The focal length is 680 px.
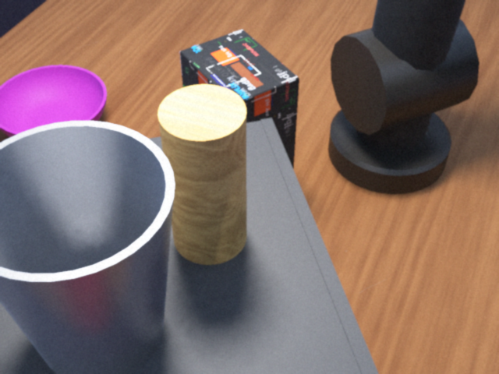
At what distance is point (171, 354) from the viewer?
312mm

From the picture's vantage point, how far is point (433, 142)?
708 mm

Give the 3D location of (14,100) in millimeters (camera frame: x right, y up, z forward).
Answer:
(-272, 100, 785)

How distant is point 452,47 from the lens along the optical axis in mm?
628

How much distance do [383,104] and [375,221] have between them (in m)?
0.126

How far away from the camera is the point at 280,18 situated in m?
0.940

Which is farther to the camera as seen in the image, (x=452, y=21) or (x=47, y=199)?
(x=452, y=21)

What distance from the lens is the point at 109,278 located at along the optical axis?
0.237 meters

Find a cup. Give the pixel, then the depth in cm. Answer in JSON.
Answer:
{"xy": [81, 223], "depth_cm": 31.4}

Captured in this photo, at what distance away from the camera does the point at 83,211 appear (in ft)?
1.016

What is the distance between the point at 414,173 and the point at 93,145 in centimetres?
45.5

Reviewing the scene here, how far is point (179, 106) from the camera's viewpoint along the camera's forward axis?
30.4 centimetres

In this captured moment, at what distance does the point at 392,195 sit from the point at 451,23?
19.1 centimetres

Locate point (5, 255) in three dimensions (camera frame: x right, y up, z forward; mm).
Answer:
(-102, -29, 286)

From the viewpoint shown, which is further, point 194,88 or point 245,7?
point 245,7

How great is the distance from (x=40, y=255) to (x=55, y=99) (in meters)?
0.531

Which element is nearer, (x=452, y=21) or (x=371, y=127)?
(x=452, y=21)

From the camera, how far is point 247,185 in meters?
0.388
